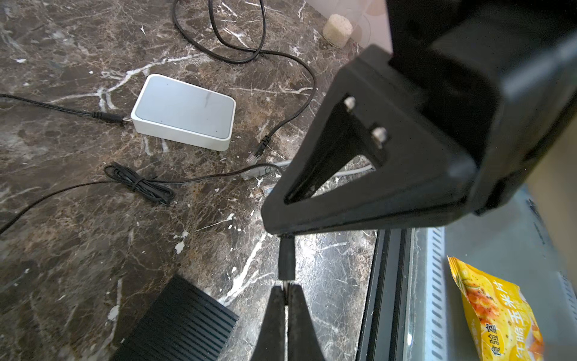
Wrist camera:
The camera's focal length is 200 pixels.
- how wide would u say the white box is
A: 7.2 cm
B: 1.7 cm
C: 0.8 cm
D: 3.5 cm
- A
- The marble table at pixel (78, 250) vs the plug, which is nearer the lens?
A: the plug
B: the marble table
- A
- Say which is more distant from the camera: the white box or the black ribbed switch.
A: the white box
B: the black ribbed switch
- A
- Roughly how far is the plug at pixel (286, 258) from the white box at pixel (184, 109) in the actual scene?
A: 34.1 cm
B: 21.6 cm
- B
